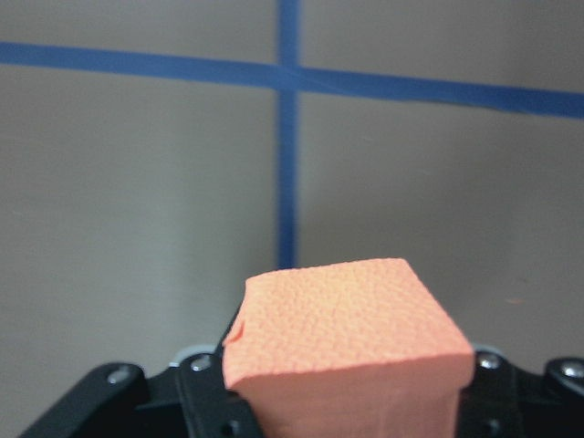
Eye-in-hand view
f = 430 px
Measured in 3D, the distance from the spot at pixel [162, 215] to the spot at pixel [58, 185] is 5.4 centimetres.
From where the picture was taken, the spot at pixel [58, 185] is about 20.8 centimetres away.
The distance from the camera to the spot at pixel [182, 114] is 19.3 centimetres.
The distance separating the spot at pixel [208, 165] and the spot at pixel [182, 114] is roughly 2.5 centimetres.
Of the two, the spot at pixel [162, 215] and the spot at pixel [532, 35], the farther is the spot at pixel [162, 215].
Seen from the camera, the spot at pixel [208, 165] lies at a depth of 19.7 centimetres.
